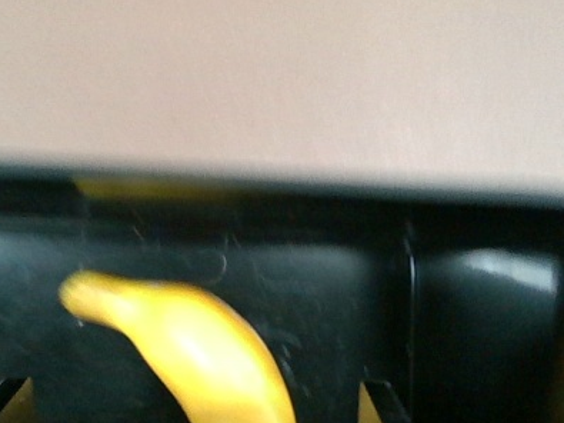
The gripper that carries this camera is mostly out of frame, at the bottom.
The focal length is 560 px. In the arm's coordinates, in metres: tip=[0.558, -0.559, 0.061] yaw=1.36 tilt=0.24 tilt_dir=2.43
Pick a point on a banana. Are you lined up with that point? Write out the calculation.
Banana: at (216, 365)
Going straight down, the gripper lands at: (196, 414)
Offset right in the picture ≈ 0.006 m
Offset up in the picture ≈ 0.015 m
Picture right, in the arm's axes = (cos(yaw), sin(yaw)) = (cos(1.36), sin(1.36)) = (0.209, 0.978)
Picture up, in the arm's axes = (-sin(yaw), cos(yaw)) = (-0.978, 0.209)
Move = offset right * picture right + offset up * picture up = 0.006 * (0.209, 0.978) + 0.015 * (-0.978, 0.209) = (-0.013, 0.009) m
Target = tip + move = (0.558, -0.559) + (-0.013, 0.009) = (0.545, -0.550) m
Distance to move = sqrt((-0.013)^2 + 0.009^2) = 0.016 m
Lined up (within 0.02 m)? 0.016 < 0.02, so yes
